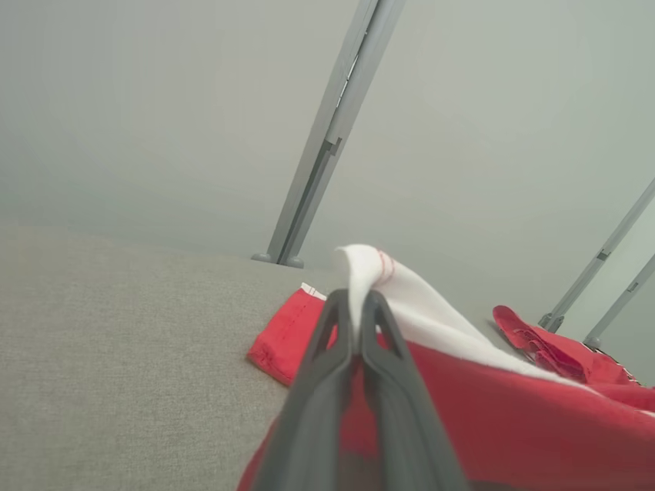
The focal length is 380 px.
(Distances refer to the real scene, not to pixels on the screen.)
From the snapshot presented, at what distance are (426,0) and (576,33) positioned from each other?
31.9 centimetres

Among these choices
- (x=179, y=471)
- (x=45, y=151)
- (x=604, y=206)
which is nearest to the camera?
(x=179, y=471)

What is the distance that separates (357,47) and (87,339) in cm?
48.0

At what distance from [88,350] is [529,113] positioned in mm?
755

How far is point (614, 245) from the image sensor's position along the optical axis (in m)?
1.028

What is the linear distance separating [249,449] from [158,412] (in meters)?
0.059

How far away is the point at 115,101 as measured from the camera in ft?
1.559

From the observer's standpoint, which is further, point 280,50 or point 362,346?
point 280,50

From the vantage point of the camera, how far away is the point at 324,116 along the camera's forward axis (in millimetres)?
567

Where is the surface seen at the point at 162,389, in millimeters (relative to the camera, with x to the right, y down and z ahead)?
(-105, 92, 249)

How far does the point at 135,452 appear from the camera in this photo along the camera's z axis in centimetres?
20.9

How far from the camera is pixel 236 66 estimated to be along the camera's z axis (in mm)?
498

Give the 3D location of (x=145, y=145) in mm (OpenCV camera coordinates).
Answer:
(-238, -130, 515)

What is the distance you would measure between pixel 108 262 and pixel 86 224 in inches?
9.64

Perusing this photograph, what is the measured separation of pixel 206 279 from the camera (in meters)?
0.385

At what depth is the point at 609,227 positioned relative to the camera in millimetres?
975

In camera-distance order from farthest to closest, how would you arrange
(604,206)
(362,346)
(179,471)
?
(604,206), (179,471), (362,346)

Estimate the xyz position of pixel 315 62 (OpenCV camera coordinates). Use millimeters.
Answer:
(-16, -253, 526)

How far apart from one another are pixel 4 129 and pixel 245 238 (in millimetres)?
322

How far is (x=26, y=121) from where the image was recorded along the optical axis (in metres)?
0.453

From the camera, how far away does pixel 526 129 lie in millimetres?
700

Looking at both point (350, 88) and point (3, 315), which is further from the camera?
point (350, 88)

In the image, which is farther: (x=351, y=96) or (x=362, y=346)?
(x=351, y=96)
